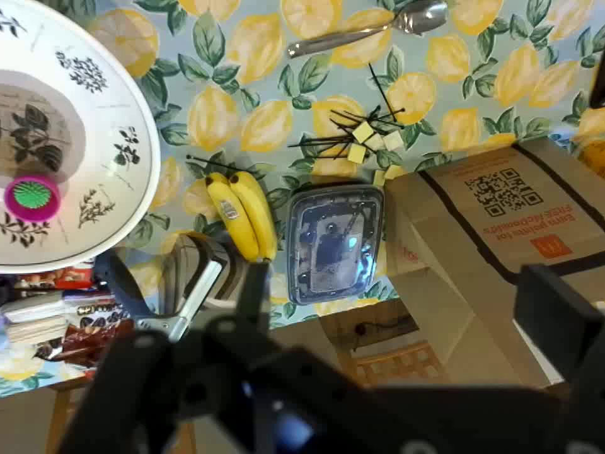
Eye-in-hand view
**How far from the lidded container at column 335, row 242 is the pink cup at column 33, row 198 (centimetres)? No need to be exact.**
41 cm

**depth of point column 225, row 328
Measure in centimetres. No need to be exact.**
11 cm

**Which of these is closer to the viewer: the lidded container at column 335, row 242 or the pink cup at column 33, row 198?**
the pink cup

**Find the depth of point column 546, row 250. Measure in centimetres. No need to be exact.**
58 cm

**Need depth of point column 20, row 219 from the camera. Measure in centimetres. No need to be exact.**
56 cm

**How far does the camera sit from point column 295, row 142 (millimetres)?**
649 mm

